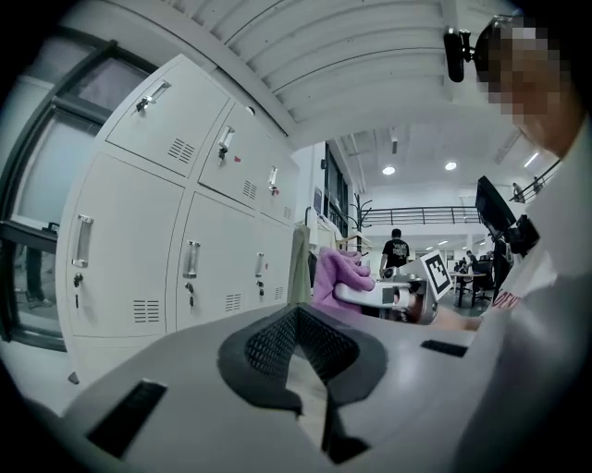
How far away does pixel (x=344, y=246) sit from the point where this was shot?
1.69 m
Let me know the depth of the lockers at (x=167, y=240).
0.30 m
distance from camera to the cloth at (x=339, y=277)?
0.16 m
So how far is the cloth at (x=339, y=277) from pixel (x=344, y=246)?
1.63 m
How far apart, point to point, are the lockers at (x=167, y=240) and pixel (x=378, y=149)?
5.99 m
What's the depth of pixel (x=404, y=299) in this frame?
0.15 m
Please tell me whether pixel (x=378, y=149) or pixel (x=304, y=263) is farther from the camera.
pixel (x=378, y=149)
